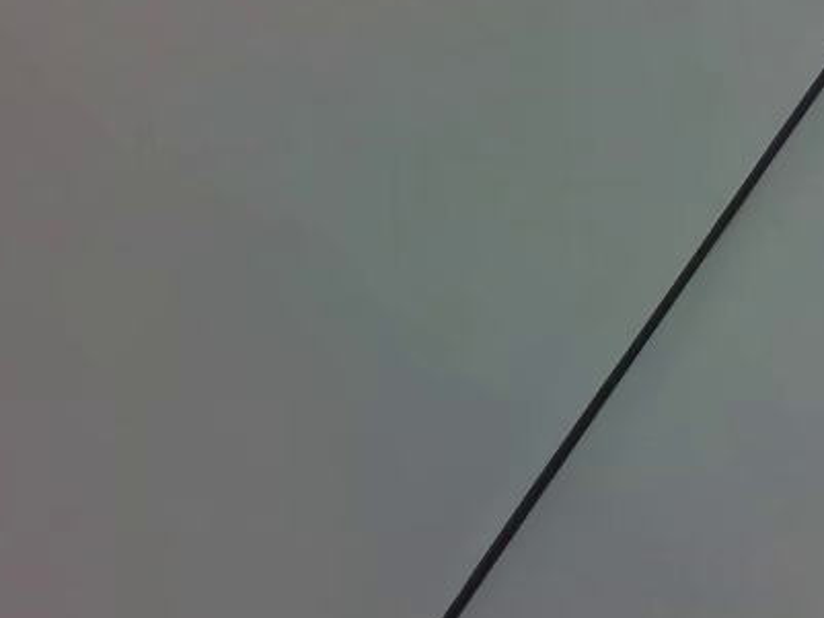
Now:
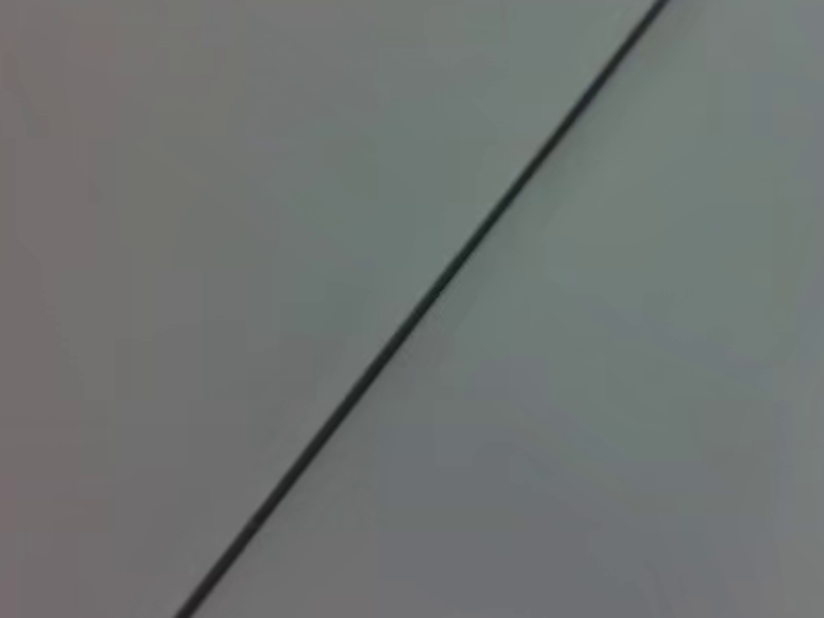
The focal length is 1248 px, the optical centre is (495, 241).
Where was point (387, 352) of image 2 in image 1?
[544, 476]
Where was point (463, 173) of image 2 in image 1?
[613, 291]
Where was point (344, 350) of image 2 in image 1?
[502, 476]
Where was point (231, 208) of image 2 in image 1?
[387, 335]
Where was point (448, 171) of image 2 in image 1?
[599, 289]
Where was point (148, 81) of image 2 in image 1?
[305, 213]
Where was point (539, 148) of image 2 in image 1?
[689, 262]
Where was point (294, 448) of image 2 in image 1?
[457, 579]
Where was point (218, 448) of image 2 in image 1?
[382, 581]
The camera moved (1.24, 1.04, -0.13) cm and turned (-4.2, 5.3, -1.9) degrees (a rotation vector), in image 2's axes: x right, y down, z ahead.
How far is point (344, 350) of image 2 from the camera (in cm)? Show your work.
In image 1: (502, 476)
Lens distortion: small
Without the rotation = (502, 476) rotated by (4.2, -5.3, 1.9) degrees = (381, 381)
Shift in x = 381 - 344 = 37 px
Pixels from centre = 381 - 495 = -114 px
Depth = (focal length · move right - pixels from centre · move ahead) / shift = (1248 · 1.24 - (-114) · (-0.13)) / 37 = (1547.52 - 14.82) / 37 = 1532.7 / 37 = 41.4 cm
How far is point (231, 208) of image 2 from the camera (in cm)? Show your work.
In image 1: (387, 335)
Lens distortion: small
Without the rotation = (387, 335) rotated by (4.2, -5.3, 1.9) degrees = (268, 238)
Shift in x = 268 - 231 = 37 px
Pixels from centre = 268 - 495 = -227 px
Depth = (focal length · move right - pixels from centre · move ahead) / shift = (1248 · 1.24 - (-227) · (-0.13)) / 37 = (1547.52 - 29.51) / 37 = 1518.01 / 37 = 41.0 cm
